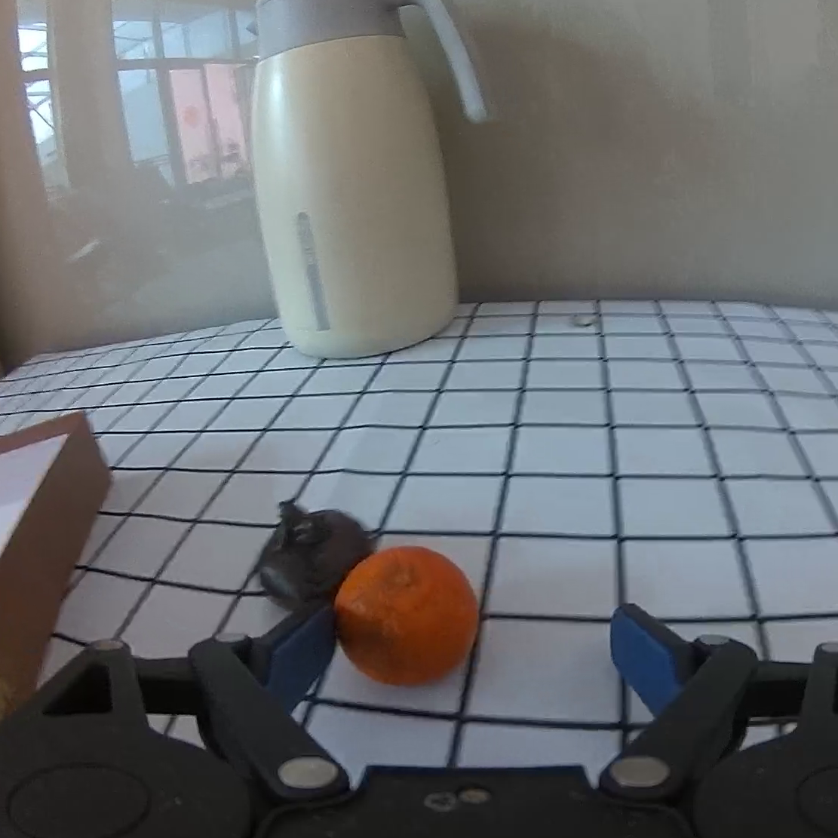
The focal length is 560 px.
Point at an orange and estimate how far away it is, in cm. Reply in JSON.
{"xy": [407, 605], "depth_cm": 15.0}
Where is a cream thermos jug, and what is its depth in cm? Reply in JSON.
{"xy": [348, 162], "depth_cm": 29.6}
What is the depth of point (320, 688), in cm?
16.5
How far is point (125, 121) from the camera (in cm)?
38.4
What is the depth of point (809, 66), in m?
0.291
